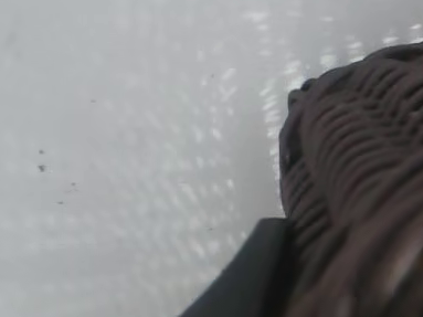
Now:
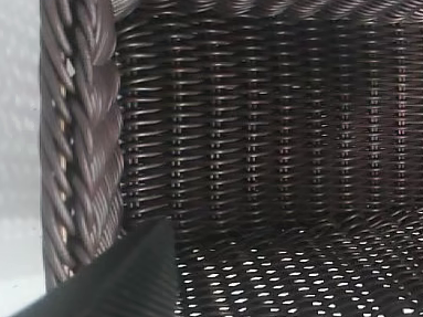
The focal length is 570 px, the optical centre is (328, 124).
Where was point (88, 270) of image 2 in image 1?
on the gripper
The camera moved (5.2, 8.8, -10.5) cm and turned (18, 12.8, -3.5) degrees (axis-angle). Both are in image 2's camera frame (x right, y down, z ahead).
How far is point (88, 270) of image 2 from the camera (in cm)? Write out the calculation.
Match in image 1: it moves with the camera, so can't triangulate
Estimated depth ~ 9.0 cm
